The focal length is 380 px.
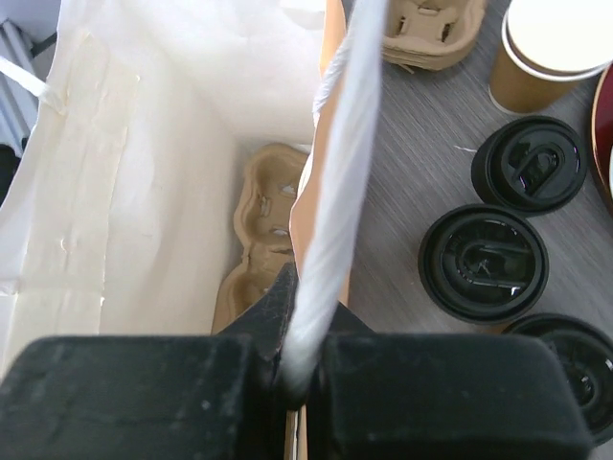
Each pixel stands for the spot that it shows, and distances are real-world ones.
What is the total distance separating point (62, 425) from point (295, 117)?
0.940 ft

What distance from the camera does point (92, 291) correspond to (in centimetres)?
20.1

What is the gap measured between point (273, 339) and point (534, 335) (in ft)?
0.792

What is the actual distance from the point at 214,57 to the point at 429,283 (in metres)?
0.213

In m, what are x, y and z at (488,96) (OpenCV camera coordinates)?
(0.186, -0.137, 0.382)

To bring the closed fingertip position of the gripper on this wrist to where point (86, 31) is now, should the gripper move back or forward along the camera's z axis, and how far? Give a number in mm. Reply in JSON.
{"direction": "forward", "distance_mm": 21}

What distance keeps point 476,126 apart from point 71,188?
359 millimetres

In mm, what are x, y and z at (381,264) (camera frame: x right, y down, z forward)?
(74, 35, 376)

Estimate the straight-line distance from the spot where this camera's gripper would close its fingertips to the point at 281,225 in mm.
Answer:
217

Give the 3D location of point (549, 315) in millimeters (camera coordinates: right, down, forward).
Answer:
(170, 61, 261)

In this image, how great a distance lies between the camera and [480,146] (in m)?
0.372

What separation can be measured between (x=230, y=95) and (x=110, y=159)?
103 millimetres

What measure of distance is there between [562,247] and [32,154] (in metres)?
0.407

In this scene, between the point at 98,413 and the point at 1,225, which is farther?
the point at 1,225

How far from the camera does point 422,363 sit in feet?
0.106

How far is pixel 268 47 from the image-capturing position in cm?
21.8

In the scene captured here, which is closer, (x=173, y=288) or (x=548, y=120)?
(x=173, y=288)

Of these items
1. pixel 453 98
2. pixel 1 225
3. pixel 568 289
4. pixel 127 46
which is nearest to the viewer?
pixel 1 225

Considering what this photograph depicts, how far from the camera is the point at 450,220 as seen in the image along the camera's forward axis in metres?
0.276

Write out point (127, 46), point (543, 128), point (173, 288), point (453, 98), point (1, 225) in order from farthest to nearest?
point (453, 98), point (543, 128), point (173, 288), point (127, 46), point (1, 225)

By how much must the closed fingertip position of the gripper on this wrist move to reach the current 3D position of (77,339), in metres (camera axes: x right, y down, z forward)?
(-0.018, -0.008, -0.116)

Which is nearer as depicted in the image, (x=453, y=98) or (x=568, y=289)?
(x=568, y=289)

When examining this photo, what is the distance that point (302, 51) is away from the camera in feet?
0.715

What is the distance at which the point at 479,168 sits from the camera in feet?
1.148

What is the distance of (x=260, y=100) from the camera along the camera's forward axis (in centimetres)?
27.4

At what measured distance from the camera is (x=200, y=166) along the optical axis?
0.292m

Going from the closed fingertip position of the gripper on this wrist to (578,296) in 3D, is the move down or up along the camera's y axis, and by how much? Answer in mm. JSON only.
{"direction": "down", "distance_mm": 43}
